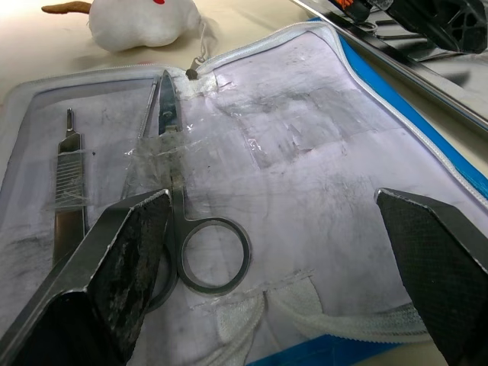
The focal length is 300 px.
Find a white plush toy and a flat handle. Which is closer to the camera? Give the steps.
White plush toy: at (146, 19), depth ≈ 19.2 cm
Flat handle: at (69, 174), depth ≈ 11.8 cm
Depths: 11.8 < 19.2
Closer: flat handle
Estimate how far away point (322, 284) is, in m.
0.090
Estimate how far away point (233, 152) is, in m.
0.123
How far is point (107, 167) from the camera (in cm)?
12.0
